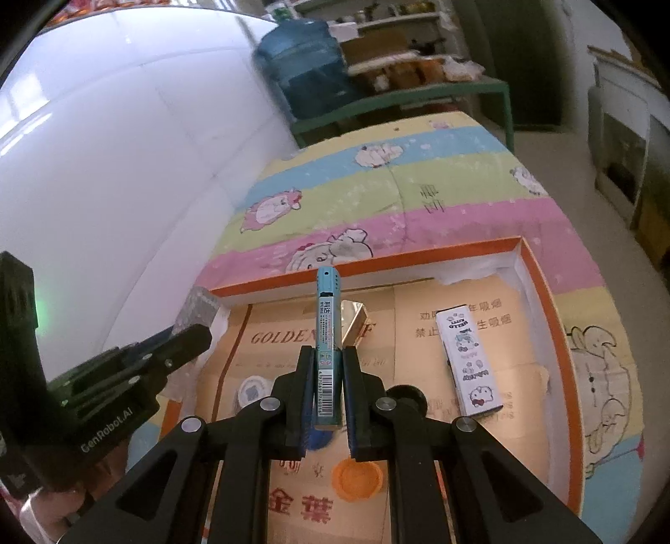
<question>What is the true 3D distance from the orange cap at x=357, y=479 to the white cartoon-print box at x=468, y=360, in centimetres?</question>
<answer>It's about 9.9 centimetres.</answer>
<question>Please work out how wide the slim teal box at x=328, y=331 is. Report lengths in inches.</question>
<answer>Around 0.4 inches across.</answer>
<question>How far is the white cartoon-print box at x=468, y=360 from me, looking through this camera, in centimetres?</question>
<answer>The camera is 13.8 centimetres from the white cartoon-print box at x=468, y=360.</answer>
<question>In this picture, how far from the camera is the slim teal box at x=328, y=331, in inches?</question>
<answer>4.6 inches from the camera.</answer>
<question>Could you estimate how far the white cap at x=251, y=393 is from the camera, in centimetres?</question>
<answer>I'd estimate 17.5 centimetres.</answer>
